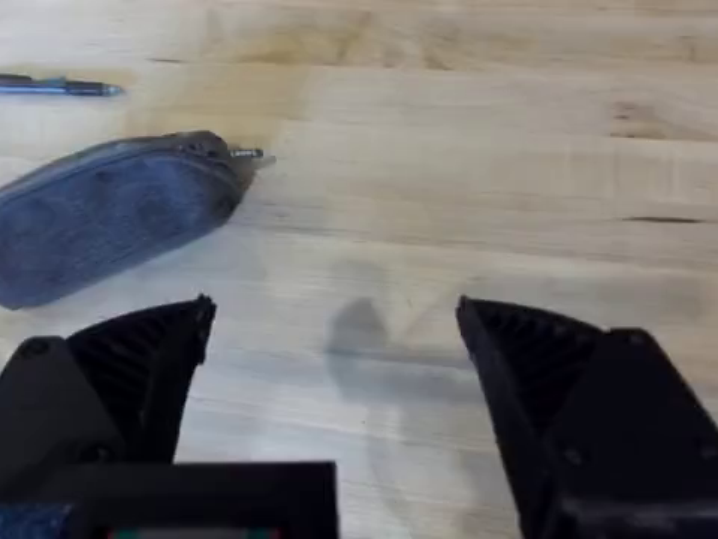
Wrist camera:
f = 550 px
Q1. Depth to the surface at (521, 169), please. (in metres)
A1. 0.412m

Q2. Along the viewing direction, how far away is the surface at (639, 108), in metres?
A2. 0.405m

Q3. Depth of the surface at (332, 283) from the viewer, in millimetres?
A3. 425mm

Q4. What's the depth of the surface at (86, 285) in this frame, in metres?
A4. 0.440m

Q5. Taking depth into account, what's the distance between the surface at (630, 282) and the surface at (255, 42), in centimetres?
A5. 34.0cm

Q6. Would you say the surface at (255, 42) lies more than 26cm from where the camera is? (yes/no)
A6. yes

